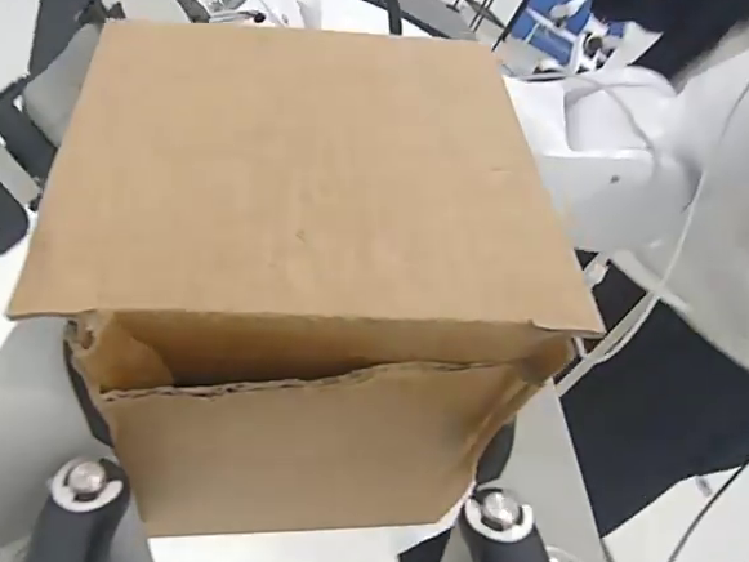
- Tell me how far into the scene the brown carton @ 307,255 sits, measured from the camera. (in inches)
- 3.7 in.
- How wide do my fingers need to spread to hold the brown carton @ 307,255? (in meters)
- 0.085 m.
